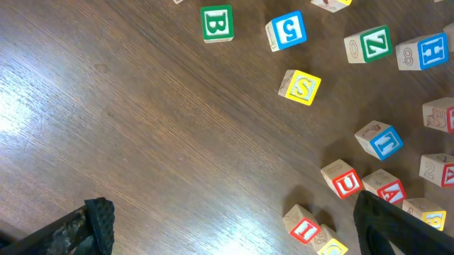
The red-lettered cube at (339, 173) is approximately 3.4 cm in width.
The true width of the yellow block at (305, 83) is 2.9 cm.
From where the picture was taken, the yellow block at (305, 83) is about 24.0 cm away.
